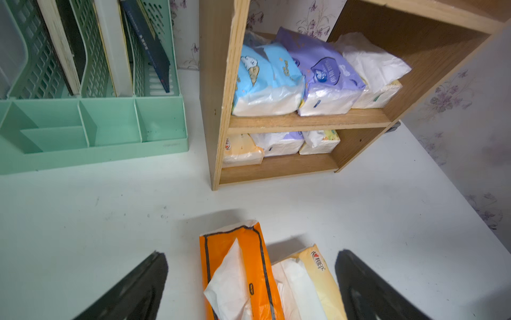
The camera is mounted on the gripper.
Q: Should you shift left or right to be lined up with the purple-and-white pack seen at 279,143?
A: right
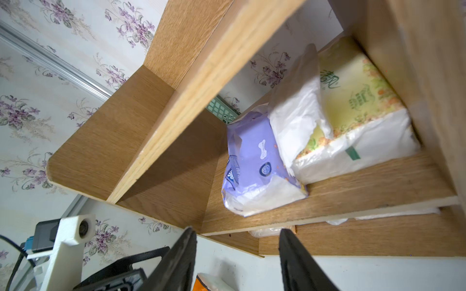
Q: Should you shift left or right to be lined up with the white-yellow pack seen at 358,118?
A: right
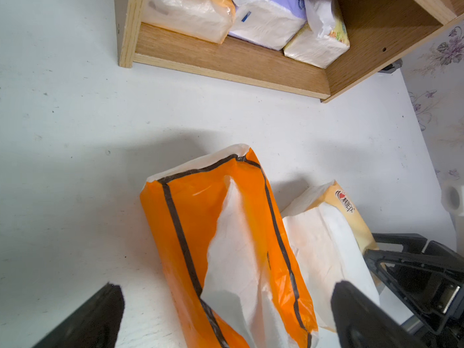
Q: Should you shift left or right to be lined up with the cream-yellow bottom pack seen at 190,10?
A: left
